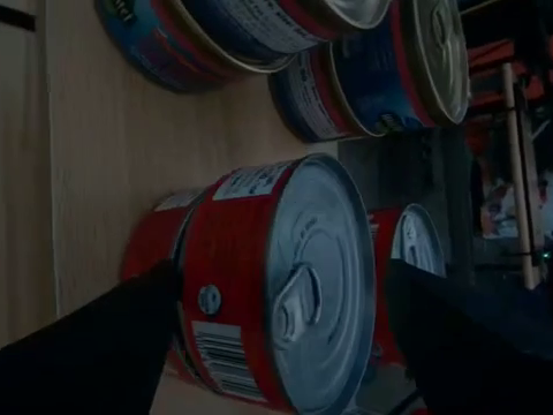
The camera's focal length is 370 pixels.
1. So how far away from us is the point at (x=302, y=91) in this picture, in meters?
Looks like 0.216 meters.
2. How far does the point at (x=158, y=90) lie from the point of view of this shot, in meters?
About 0.161 meters from the camera.
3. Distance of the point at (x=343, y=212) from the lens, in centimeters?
I'd say 14.5 centimeters.
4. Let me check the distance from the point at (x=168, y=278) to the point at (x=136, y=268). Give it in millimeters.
Best guess: 53 millimeters.
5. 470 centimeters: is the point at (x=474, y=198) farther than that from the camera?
no
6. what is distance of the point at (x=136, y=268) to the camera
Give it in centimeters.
It's about 13.5 centimeters away.
